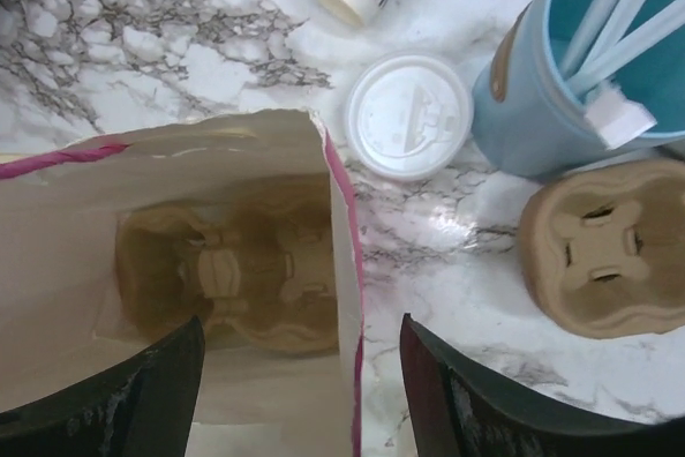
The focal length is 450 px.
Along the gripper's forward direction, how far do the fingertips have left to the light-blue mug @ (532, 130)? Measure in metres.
0.148 m along the approach axis.

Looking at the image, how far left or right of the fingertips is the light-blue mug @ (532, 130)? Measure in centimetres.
Probably 13.0 cm to the right.

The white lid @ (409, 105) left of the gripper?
no

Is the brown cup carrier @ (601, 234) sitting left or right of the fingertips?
Looks like right.

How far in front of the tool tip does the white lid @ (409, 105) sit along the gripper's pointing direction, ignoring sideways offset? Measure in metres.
Approx. 0.232 m.

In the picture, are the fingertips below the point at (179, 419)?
No.

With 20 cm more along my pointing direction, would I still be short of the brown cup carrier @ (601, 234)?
no

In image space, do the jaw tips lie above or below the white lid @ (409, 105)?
The jaw tips appear below the white lid @ (409, 105) in the photo.

